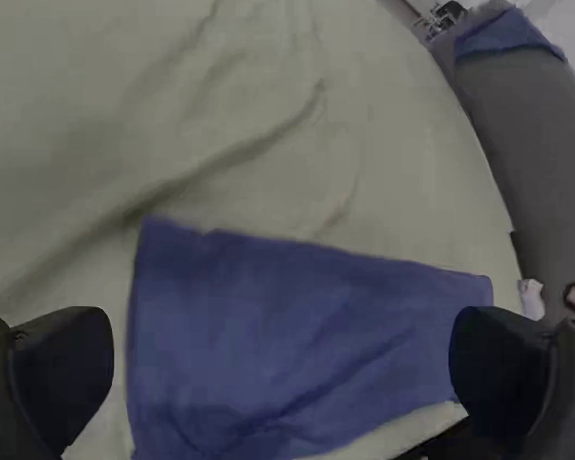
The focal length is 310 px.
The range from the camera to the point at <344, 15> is 66 cm.
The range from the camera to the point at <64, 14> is 19 cm.
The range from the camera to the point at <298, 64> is 41 cm.
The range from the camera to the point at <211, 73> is 29 cm.
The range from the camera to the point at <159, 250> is 21 cm.
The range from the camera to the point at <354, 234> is 35 cm.
